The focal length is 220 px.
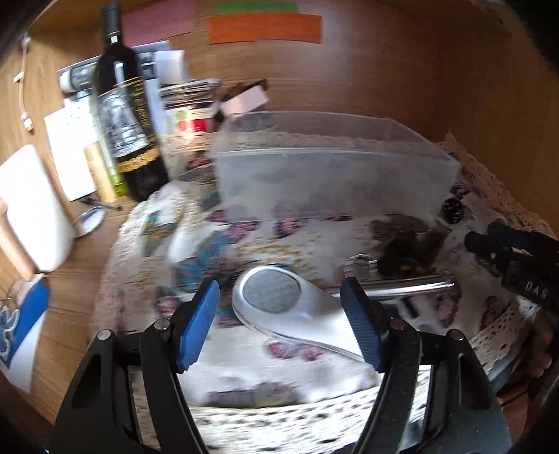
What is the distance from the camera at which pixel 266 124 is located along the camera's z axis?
0.984ft

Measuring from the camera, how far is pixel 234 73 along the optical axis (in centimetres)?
31.6

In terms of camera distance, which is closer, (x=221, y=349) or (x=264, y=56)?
(x=221, y=349)

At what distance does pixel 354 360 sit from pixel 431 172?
0.19 m

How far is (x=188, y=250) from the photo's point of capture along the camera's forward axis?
0.579ft

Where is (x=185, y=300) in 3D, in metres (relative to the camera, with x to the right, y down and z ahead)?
(-0.068, 0.053, 0.140)

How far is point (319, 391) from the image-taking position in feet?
0.31

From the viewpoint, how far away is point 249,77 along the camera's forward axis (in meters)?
0.33

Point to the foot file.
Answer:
(280, 305)

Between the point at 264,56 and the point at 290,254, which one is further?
the point at 264,56

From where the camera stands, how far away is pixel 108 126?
0.567 ft

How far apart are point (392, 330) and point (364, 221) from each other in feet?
0.51

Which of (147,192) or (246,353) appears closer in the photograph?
(246,353)

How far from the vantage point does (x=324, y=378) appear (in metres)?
0.10

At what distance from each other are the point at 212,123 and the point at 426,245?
1.040 feet

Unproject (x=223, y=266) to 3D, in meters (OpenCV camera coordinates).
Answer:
(-0.045, 0.032, 0.167)

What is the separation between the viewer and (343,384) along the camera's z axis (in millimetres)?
98

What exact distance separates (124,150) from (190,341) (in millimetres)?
240

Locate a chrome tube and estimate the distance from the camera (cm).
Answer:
(403,288), 13.4 cm
